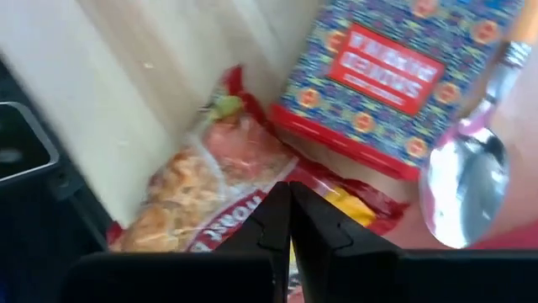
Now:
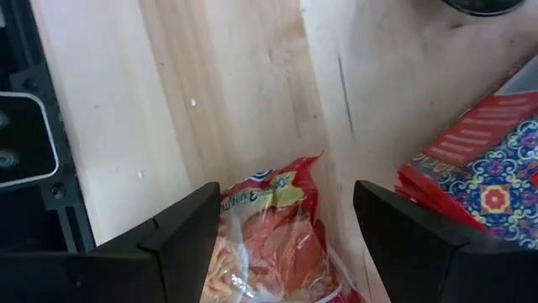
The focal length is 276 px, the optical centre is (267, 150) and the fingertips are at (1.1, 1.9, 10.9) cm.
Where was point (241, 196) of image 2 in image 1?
[199, 121]
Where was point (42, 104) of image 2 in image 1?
[19, 108]
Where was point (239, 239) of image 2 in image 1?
[203, 152]
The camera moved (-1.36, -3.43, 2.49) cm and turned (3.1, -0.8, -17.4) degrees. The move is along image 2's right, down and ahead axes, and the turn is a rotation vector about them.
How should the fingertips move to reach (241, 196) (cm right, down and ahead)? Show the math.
Same point in image 1: (199, 121)
Lens distortion: small
Without the rotation = (199, 121) rotated by (-3.1, 0.8, 17.4) degrees = (213, 118)
Shift in y = 118 - 196 = -78 px
Pixels from centre = 118 - 150 = -32 px
Depth = (focal length * move down - pixels from centre * move ahead) / shift = (276 * (-3.43) - (-32) * 2.49) / (-78) = (-946.68 - (-79.68)) / (-78) = -867 / (-78) = 11.1 cm
Right of the camera = (x - centre x) * depth / focal length = (241 - 267) * 11.1 / 276 = -1.0 cm
Down from the camera = (y - centre y) * depth / focal length = (196 - 150) * 11.1 / 276 = 1.8 cm
Offset = (right, down, depth) - fingertips = (-1.0, 1.8, 11.1) - (1.1, 1.9, 10.9) = (-2.1, -0.1, 0.2) cm
If I closed now, would that point be between the fingertips? maybe
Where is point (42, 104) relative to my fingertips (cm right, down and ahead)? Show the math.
Same point in image 1: (19, 108)
Lens distortion: small
Without the rotation = (19, 108) rotated by (-3.1, 0.8, 17.4) degrees = (50, 54)
Shift in y = 54 - 104 = -50 px
Pixels from centre = 54 - 150 = -96 px
Depth = (focal length * move down - pixels from centre * move ahead) / shift = (276 * (-3.43) - (-96) * 2.49) / (-50) = (-946.68 - (-239.04)) / (-50) = -707.64 / (-50) = 14.2 cm
Right of the camera: about -11.8 cm
Down from the camera: about -2.4 cm
Offset = (right, down, depth) - fingertips = (-11.8, -2.4, 14.2) - (1.1, 1.9, 10.9) = (-12.9, -4.3, 3.3) cm
If I closed now, would that point be between the fingertips? no
